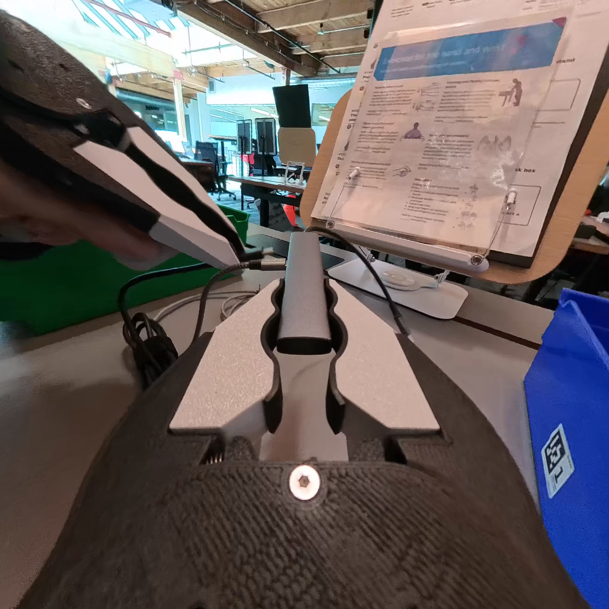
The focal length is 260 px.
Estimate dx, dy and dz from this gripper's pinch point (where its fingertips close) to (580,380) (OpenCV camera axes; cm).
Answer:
(17.9, 6.3, 1.3)

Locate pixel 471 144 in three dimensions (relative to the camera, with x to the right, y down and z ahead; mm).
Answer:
(209, -199, 319)

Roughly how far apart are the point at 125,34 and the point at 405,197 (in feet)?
24.71

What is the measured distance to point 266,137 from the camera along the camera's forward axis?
2.60 meters

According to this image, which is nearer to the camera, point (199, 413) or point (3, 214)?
point (199, 413)

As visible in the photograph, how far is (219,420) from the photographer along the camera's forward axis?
0.06m

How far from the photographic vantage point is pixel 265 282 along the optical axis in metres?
0.43

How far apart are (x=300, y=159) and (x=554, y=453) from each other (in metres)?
2.09

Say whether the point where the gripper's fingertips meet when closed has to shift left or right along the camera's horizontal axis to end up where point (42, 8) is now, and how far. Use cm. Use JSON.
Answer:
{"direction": "left", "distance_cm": 411.4}

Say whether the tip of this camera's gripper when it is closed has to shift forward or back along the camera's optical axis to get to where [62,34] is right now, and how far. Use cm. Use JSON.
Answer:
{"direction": "forward", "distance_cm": 411.2}

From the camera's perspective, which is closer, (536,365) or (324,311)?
(324,311)

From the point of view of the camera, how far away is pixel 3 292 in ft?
0.72

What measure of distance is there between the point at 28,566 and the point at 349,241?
0.39 m

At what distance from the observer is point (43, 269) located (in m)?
0.23

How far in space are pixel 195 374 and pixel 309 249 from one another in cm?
10.9

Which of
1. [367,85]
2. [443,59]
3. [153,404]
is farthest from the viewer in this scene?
[367,85]

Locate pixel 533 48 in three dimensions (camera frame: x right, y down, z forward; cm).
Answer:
(26.9, -30.0, 30.0)

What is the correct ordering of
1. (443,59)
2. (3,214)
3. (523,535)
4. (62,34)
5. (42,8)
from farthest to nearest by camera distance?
(62,34)
(42,8)
(443,59)
(3,214)
(523,535)

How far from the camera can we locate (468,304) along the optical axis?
1.424 feet

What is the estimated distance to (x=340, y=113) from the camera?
40.3 centimetres

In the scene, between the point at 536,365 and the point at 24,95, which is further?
the point at 536,365

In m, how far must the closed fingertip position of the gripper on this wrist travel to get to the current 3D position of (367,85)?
0.40

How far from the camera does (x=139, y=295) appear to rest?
0.32 metres

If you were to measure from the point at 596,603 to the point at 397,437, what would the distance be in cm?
13.8

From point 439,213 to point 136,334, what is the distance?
0.36 m

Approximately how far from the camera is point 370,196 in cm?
36.4

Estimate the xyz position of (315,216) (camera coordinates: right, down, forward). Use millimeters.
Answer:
(17, -137, 395)
